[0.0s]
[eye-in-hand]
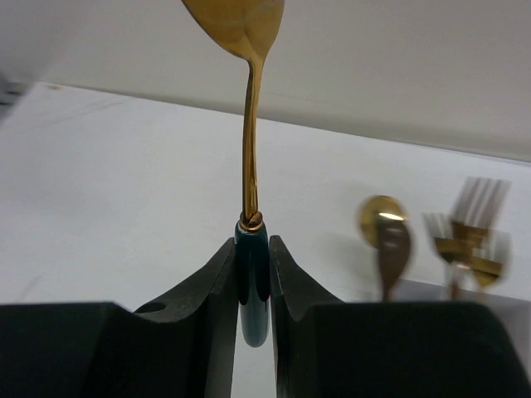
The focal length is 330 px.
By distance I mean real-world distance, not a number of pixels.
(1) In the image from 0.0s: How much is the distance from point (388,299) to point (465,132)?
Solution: The direct distance between point (388,299) and point (465,132) works out to 24.6 cm.
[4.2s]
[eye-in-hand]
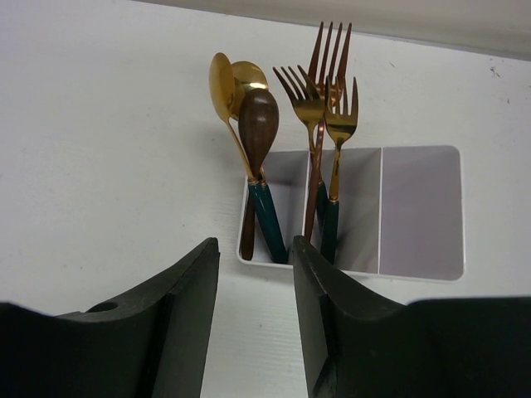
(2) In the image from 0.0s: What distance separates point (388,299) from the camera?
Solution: The distance from the camera to point (388,299) comes out to 27.7 cm.
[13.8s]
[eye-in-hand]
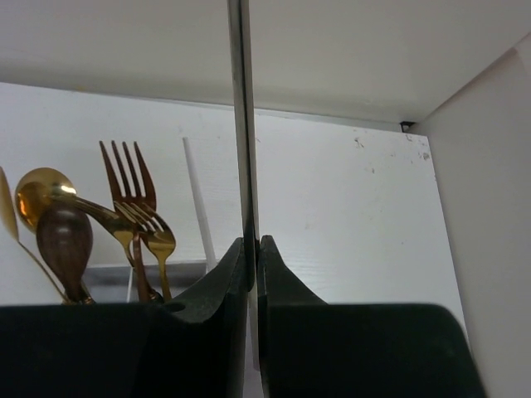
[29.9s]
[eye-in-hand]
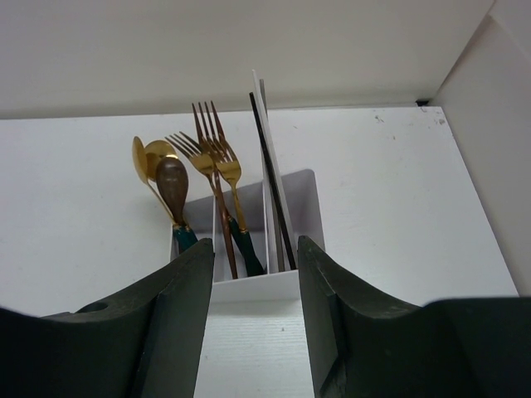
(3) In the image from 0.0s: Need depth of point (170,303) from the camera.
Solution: The distance from the camera to point (170,303) is 7.7 cm.
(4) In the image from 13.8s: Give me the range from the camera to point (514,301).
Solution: Point (514,301) lies at roughly 32.8 cm from the camera.
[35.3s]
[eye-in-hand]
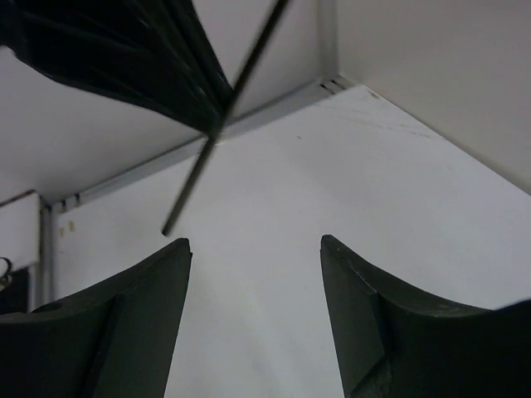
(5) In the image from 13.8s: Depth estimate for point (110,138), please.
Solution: The depth of point (110,138) is 34.2 cm.
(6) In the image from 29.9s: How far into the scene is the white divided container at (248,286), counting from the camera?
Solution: The z-distance from the camera to the white divided container at (248,286) is 30.5 cm.
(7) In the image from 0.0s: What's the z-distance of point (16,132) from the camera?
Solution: In camera coordinates, point (16,132) has a depth of 58.1 cm.
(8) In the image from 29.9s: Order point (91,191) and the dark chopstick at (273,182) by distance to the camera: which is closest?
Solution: Comparing how far point (91,191) and the dark chopstick at (273,182) are from the camera, the nearer is the dark chopstick at (273,182).
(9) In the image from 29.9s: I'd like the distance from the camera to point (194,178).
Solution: Point (194,178) appears at a camera distance of 45.1 cm.
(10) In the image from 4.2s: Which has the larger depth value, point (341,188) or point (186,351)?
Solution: Of point (341,188) and point (186,351), the one with the larger depth is point (341,188).
